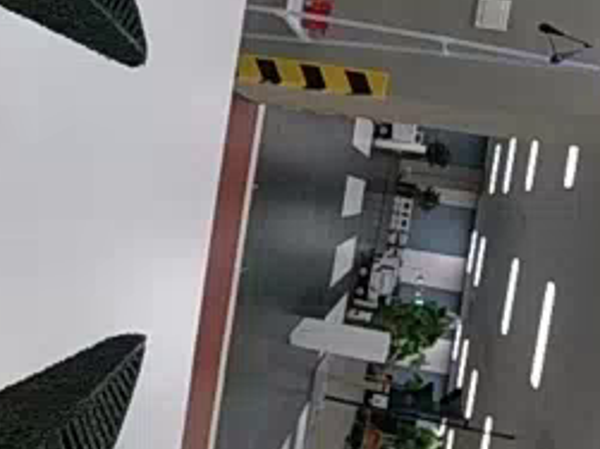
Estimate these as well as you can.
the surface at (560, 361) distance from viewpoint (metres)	5.216
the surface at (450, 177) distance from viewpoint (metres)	13.777
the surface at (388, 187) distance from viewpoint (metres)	11.783
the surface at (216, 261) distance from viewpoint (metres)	2.900
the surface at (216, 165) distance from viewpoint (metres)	0.523
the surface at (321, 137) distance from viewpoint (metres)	4.890
